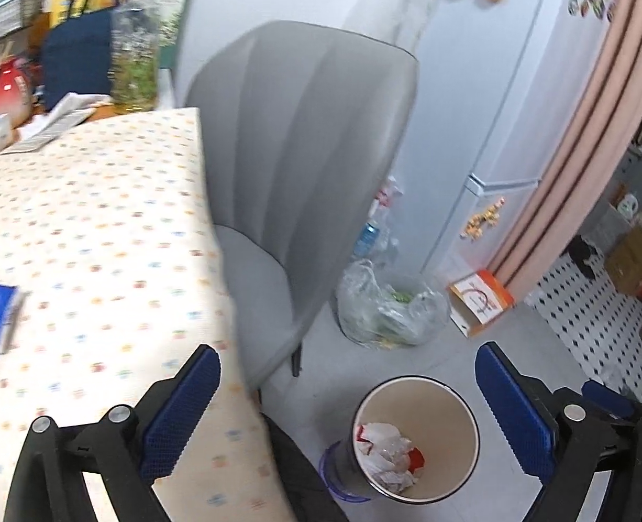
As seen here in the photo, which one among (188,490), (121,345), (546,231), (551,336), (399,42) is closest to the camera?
(188,490)

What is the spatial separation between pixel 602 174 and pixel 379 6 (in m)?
0.954

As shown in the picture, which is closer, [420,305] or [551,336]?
[420,305]

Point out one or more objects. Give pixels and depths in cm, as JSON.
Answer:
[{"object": "round cream bin", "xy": [469, 432], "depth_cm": 49.3}, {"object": "dotted tablecloth", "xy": [85, 236], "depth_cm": 23.6}]

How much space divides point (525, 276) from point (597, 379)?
71.5 cm

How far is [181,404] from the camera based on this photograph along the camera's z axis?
0.266 ft

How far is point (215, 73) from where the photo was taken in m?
0.553

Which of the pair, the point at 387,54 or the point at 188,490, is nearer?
the point at 188,490

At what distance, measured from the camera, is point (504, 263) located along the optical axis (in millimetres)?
1242

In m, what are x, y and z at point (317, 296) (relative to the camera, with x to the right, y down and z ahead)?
(-0.006, 0.059, 0.534)

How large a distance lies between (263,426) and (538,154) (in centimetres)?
110.3

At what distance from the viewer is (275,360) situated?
0.523 meters

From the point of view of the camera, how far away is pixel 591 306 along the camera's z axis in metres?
1.431

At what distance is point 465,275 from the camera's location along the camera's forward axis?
1232 mm

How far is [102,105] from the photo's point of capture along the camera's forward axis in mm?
445

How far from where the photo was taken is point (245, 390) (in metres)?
0.202

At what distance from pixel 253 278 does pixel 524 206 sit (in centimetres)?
106.1

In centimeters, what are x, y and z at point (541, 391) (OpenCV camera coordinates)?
(6.0, 3.7, 6.9)
